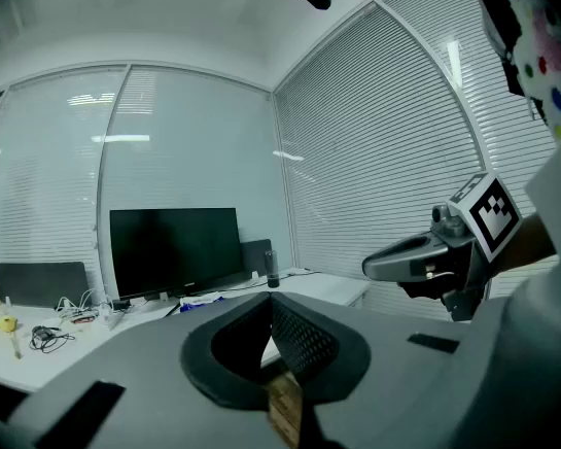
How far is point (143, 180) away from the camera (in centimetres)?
68.3

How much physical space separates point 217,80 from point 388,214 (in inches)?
62.92

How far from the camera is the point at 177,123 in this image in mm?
789

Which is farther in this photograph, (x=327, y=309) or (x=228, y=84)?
(x=228, y=84)

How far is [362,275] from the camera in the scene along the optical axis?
2.593ft

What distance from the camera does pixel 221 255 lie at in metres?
0.77

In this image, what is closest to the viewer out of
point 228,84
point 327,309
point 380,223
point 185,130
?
point 327,309

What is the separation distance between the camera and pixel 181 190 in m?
0.81

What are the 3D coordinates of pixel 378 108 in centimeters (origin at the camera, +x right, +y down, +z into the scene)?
(51.3, -58.5, 60.8)

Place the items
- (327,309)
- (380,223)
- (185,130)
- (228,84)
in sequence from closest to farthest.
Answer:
(327,309), (380,223), (185,130), (228,84)

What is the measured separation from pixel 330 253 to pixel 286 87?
4.802 ft

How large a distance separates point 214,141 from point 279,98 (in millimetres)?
808

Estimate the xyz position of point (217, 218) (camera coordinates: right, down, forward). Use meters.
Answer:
(-0.333, -0.028, 0.784)

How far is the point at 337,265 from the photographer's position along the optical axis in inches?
36.43

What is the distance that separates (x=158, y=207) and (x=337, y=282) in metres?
1.08

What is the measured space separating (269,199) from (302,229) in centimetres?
33.3

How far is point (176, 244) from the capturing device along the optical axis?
2.022ft

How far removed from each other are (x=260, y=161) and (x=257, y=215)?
16.83 inches

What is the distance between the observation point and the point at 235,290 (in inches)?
31.93

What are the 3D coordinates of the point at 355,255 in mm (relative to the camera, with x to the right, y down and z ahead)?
(420, 178, 824)

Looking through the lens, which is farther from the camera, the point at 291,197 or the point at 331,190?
the point at 291,197

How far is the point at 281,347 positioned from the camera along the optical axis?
0.317ft

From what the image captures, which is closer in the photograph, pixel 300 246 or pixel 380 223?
pixel 380 223
